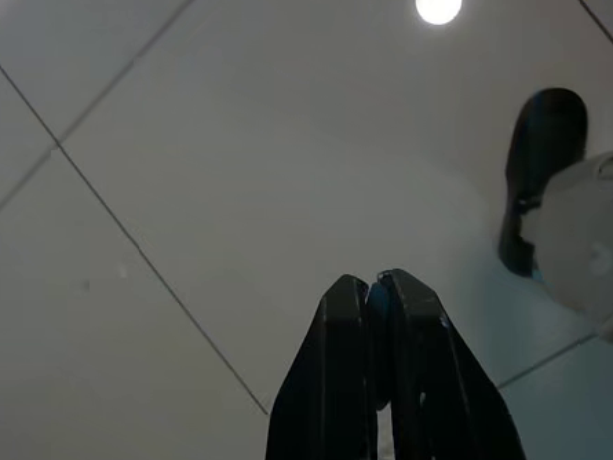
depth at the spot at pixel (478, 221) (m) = 0.614
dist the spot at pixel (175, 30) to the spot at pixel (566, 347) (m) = 0.576
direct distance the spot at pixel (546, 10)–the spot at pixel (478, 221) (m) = 0.228
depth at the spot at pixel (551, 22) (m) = 0.560
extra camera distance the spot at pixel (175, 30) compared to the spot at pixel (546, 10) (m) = 0.115
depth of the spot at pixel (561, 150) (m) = 0.537
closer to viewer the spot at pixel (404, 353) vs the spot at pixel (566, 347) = spot at pixel (404, 353)
